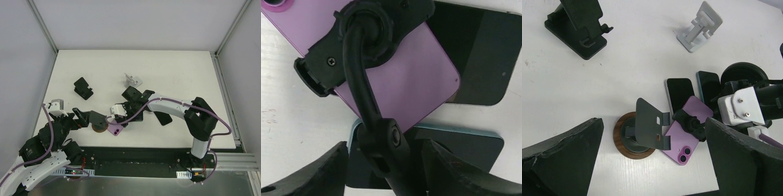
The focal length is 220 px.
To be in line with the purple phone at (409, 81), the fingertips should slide 1.7 cm to the right.
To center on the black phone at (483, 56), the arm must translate right.
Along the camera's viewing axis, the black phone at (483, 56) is 16.4 cm out.
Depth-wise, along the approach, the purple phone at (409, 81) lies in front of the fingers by 3.0 cm.
